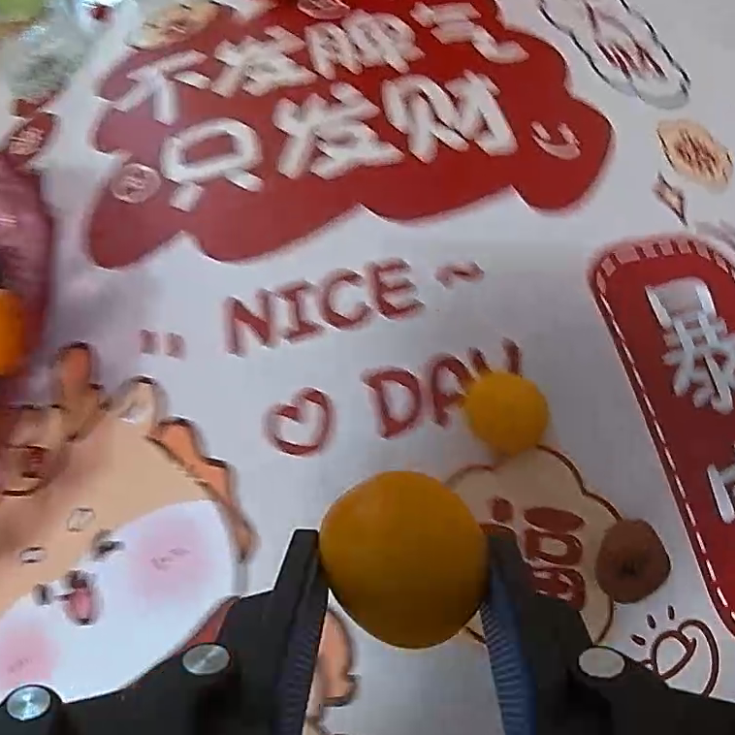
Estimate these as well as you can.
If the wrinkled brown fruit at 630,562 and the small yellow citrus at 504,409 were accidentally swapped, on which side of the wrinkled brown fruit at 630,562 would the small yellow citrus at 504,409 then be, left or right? Right
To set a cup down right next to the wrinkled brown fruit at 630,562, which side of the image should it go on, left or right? Right
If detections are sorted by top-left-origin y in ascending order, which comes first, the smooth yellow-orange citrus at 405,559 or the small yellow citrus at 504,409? The small yellow citrus
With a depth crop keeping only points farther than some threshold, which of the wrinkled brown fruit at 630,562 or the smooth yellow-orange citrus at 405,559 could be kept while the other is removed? The wrinkled brown fruit
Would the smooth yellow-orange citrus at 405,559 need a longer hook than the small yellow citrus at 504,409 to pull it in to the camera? No
